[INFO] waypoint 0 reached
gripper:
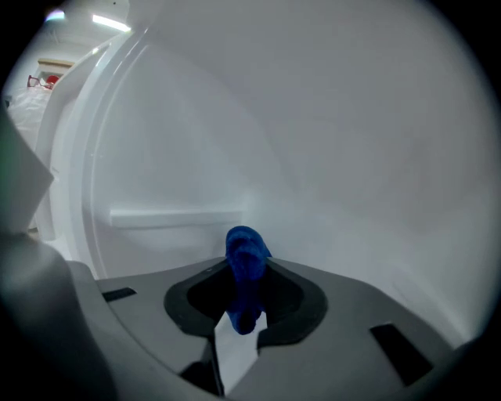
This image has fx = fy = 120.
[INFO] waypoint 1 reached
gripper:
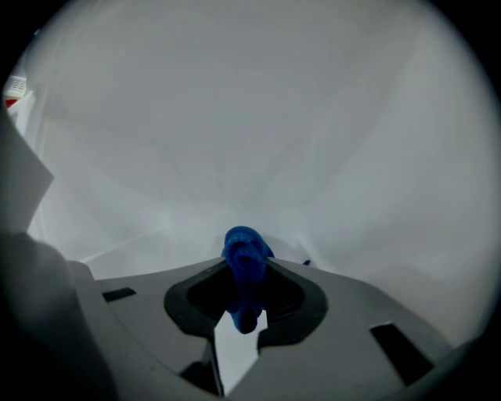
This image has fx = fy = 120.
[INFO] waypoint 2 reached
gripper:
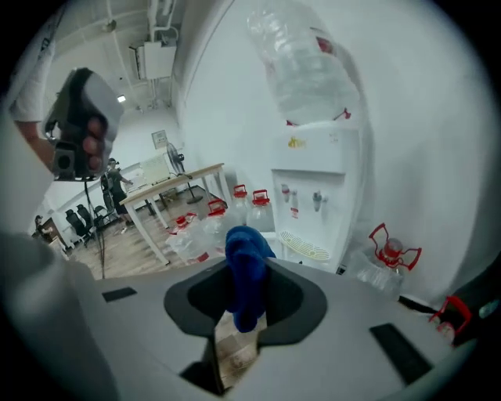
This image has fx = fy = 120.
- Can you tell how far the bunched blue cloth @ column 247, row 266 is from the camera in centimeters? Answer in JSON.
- {"answer_cm": 8.7}
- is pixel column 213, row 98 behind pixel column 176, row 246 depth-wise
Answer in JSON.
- {"answer": true}
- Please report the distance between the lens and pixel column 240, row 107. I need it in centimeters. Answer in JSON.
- {"answer_cm": 80.2}
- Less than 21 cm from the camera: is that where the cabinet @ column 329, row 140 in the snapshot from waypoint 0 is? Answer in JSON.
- {"answer": true}
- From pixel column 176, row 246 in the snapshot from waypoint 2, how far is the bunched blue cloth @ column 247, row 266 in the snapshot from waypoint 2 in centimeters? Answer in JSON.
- {"answer_cm": 82.2}
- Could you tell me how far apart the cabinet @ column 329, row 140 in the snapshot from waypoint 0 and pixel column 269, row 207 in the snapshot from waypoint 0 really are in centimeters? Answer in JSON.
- {"answer_cm": 9.9}
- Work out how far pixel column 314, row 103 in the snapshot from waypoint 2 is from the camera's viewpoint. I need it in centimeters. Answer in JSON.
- {"answer_cm": 26.3}
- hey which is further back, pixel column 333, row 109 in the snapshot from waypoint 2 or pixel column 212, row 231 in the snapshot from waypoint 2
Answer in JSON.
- {"answer": "pixel column 212, row 231 in the snapshot from waypoint 2"}
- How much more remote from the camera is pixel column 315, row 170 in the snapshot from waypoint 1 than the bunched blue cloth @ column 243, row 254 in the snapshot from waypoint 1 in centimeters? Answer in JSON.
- {"answer_cm": 3.5}
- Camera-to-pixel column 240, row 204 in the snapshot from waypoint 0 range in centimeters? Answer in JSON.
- {"answer_cm": 15.6}
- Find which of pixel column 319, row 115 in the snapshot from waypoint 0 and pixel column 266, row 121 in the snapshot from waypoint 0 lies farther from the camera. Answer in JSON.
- {"answer": "pixel column 266, row 121 in the snapshot from waypoint 0"}
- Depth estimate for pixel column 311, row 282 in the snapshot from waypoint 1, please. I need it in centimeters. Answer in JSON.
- {"answer_cm": 5.6}
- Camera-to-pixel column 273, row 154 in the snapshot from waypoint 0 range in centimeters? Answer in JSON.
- {"answer_cm": 13.7}
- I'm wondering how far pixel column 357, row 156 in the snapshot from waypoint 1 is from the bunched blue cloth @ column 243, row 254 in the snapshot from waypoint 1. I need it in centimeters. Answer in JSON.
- {"answer_cm": 16.6}
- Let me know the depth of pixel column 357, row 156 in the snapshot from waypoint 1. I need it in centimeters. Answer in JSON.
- {"answer_cm": 11.0}
